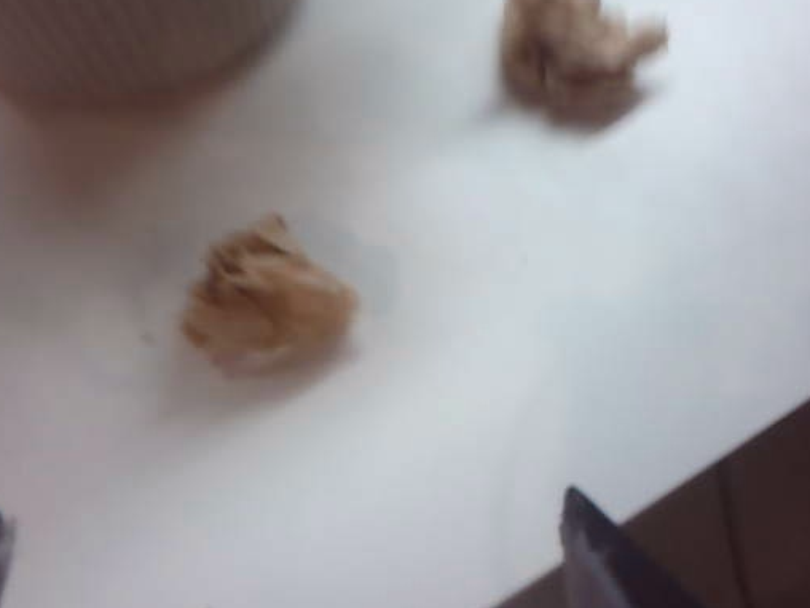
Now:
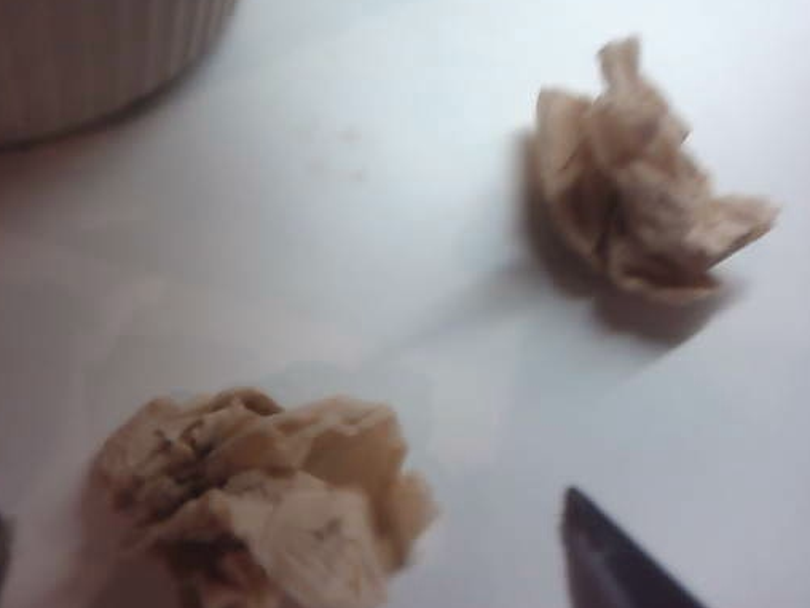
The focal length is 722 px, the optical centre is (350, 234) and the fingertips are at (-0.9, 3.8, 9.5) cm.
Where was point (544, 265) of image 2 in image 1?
[512, 97]
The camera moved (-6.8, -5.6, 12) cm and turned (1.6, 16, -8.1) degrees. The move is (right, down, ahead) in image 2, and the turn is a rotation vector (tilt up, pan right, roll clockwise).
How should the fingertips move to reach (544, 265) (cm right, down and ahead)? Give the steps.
In image 1: (512, 97)
Lens distortion: small
With the camera's turn undone = (512, 97) rotated by (-1.6, -16, 8.1) degrees = (324, 130)
Shift in x = 324 - 544 = -220 px
Pixels from centre = 324 - 350 = -26 px
Depth = (focal length * move right - pixels from centre * move ahead) / shift = (722 * (-6.8) - (-26) * 12) / (-220) = (-4909.6 - (-312)) / (-220) = -4597.6 / (-220) = 20.9 cm
Right of the camera = (x - centre x) * depth / focal length = (544 - 350) * 20.9 / 722 = 5.6 cm
Down from the camera = (y - centre y) * depth / focal length = (265 - 234) * 20.9 / 722 = 0.9 cm
Offset = (right, down, depth) - fingertips = (5.6, 0.9, 20.9) - (-0.9, 3.8, 9.5) = (6.5, -2.9, 11.4) cm
Between the fingers? no
